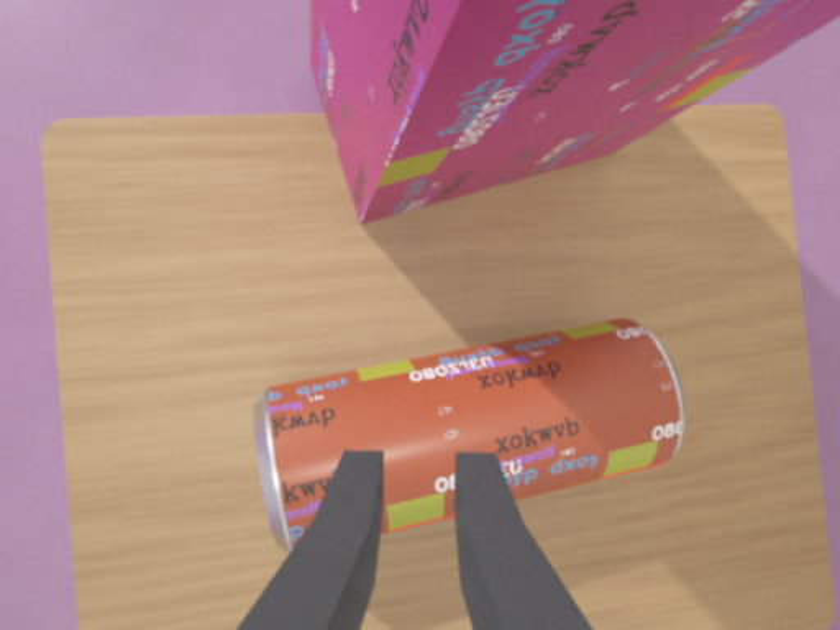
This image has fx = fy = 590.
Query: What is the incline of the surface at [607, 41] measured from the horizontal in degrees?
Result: 90
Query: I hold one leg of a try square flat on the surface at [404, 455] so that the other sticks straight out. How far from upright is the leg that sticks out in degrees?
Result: 4
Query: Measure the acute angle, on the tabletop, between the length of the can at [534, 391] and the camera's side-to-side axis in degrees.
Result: 11
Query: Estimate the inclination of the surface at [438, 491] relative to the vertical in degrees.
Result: 64
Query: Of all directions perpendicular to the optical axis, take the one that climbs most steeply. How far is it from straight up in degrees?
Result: 79
